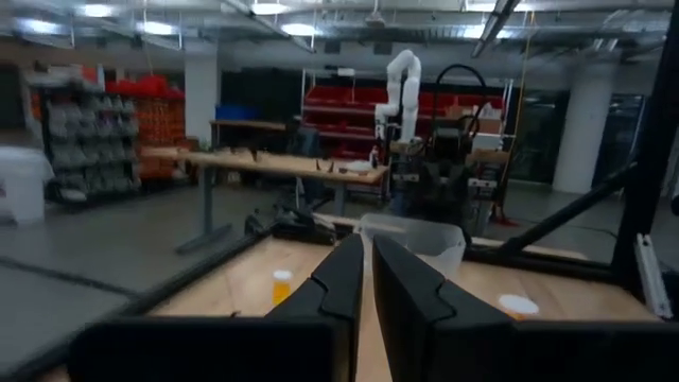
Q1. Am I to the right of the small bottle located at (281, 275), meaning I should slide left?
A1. Yes.

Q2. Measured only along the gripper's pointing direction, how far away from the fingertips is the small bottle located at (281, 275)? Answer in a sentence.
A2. Ignoring sideways offset, the small bottle located at (281, 275) is ahead of the fingertips along the approach axis by 30.5 cm.

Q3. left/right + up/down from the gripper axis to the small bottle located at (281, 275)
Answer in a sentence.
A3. It's 9.3 cm left and 20.7 cm down in the gripper's frame.

